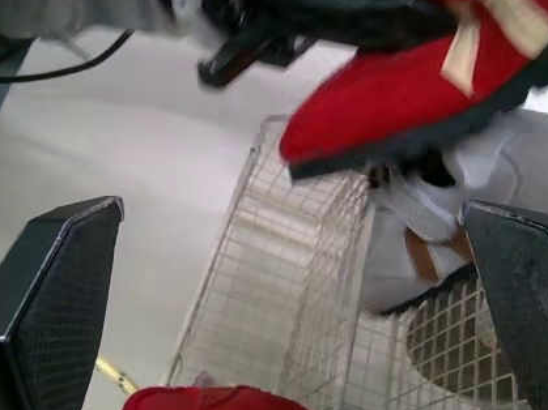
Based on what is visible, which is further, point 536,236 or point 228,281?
point 228,281

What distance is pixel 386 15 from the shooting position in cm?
17.5

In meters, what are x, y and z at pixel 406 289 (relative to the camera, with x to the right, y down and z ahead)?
(0.065, 0.041, 0.254)

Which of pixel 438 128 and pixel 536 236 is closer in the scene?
pixel 536 236

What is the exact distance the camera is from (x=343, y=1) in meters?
0.18

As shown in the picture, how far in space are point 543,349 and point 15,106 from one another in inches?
14.55

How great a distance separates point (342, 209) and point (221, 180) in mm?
89

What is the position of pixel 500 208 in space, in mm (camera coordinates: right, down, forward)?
(42, 1, 95)

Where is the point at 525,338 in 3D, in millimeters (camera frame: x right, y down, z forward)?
(40, 21, 83)

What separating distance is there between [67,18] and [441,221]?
0.21 m

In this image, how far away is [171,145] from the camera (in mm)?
374

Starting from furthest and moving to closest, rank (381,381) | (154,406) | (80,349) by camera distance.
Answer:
1. (381,381)
2. (154,406)
3. (80,349)

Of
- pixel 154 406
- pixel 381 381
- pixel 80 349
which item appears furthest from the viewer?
pixel 381 381

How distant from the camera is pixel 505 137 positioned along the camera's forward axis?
18.9 cm

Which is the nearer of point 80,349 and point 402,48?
point 80,349

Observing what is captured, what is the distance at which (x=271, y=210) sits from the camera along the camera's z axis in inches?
14.36

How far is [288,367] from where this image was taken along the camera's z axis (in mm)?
308

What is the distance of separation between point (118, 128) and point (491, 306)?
324 millimetres

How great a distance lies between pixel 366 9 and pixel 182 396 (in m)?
0.14

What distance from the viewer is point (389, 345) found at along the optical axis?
33.2 cm

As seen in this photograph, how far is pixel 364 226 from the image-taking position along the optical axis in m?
0.23

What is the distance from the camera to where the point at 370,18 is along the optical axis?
17.9 centimetres

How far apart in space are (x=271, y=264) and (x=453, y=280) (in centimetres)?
13.2
